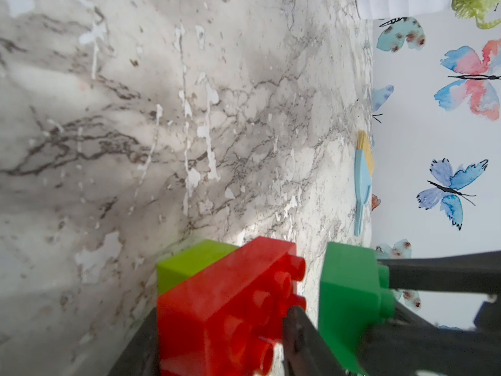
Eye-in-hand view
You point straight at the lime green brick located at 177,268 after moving 14 millimeters left and 21 millimeters up.
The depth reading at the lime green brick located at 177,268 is 87 millimeters.
